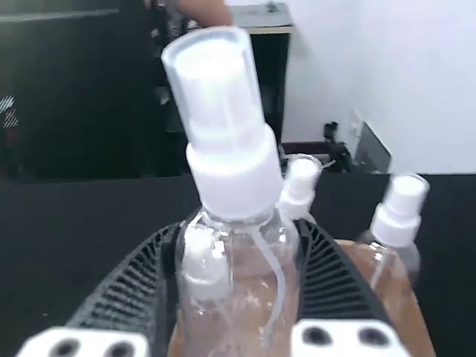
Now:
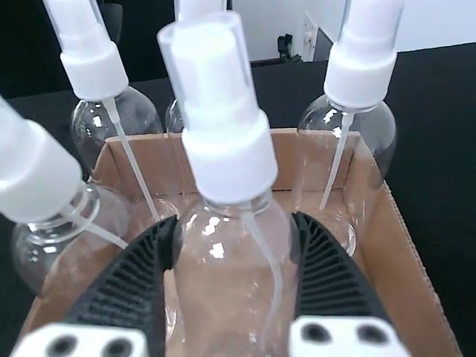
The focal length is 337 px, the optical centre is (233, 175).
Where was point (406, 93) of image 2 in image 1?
[435, 215]
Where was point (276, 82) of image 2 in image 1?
[327, 189]
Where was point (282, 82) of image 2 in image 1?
[332, 189]
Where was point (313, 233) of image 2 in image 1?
on the gripper
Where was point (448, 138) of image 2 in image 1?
[467, 260]
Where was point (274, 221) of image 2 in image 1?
moved
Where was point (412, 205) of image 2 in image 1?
[433, 311]
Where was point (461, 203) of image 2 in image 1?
[471, 315]
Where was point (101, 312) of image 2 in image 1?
on the gripper
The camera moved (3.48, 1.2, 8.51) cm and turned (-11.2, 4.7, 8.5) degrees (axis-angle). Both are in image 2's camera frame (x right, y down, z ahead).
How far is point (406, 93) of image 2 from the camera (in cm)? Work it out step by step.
In image 1: (435, 215)
Lens distortion: small
Without the rotation = (435, 215) rotated by (11.2, -4.7, -8.5) degrees = (399, 122)
Shift in y = 122 − 93 = 29 px
Pixels from centre = 122 − 175 = -53 px
Depth = (focal length × move down − pixels from centre × move ahead) ÷ shift = (337 × 1.2 − (-53) × 8.51) ÷ 29 = (404.4 − (-451.03)) ÷ 29 = 855.43 ÷ 29 = 29.5 cm
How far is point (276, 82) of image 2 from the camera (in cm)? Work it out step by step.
In image 1: (327, 189)
Lens distortion: small
Without the rotation = (327, 189) rotated by (11.2, -4.7, -8.5) degrees = (295, 111)
Shift in y = 111 − 82 = 29 px
Pixels from centre = 111 − 175 = -64 px
Depth = (focal length × move down − pixels from centre × move ahead) ÷ shift = (337 × 1.2 − (-64) × 8.51) ÷ 29 = (404.4 − (-544.64)) ÷ 29 = 949.04 ÷ 29 = 32.7 cm
